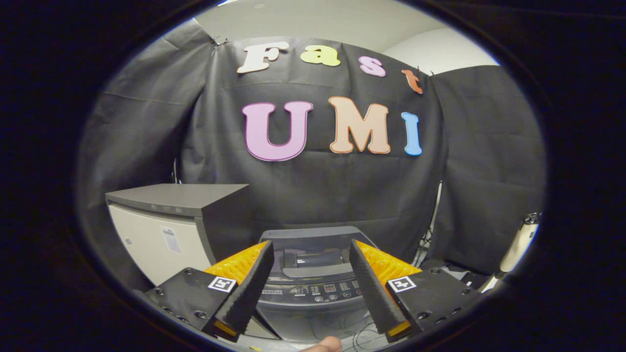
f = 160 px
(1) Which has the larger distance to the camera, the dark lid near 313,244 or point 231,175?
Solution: point 231,175
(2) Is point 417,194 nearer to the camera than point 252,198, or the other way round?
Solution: point 252,198
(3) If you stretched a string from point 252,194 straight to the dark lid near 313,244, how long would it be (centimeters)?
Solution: 34.5 centimetres
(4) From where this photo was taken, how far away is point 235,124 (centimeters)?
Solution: 58.5 centimetres
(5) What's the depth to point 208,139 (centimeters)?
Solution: 56.7 centimetres
